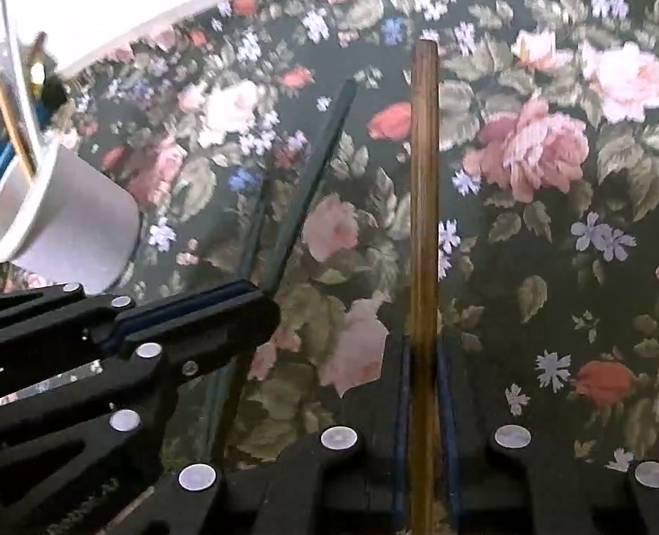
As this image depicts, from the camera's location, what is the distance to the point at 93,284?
29.3cm

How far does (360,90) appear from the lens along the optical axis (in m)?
0.259

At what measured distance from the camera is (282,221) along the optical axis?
250 mm

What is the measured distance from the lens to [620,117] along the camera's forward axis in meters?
0.181

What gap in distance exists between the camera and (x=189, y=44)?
38.0cm

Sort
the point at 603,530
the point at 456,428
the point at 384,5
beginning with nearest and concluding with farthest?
the point at 603,530 → the point at 456,428 → the point at 384,5

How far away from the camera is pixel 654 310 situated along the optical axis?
14.5cm

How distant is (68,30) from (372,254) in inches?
18.33

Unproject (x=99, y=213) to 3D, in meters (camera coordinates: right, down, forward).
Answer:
(-0.156, -0.033, 0.273)

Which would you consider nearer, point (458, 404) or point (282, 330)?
point (458, 404)

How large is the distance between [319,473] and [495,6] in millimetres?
281

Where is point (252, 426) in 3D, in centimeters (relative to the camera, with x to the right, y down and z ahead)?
(-4.1, 8.0, 21.7)

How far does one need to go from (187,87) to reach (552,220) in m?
0.307

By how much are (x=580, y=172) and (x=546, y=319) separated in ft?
0.244

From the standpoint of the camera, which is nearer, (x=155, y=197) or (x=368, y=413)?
(x=368, y=413)

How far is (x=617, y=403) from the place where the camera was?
0.463 ft

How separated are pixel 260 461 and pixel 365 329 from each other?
8.6 cm

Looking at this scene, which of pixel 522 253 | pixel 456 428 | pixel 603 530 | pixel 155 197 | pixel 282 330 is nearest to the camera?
pixel 603 530

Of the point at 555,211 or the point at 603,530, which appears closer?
the point at 603,530

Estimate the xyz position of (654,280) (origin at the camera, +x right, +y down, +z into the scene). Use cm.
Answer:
(13.1, 0.7, 14.9)

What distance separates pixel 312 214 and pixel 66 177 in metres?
0.162

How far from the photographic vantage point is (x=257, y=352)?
229mm

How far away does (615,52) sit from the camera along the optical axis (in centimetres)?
19.3
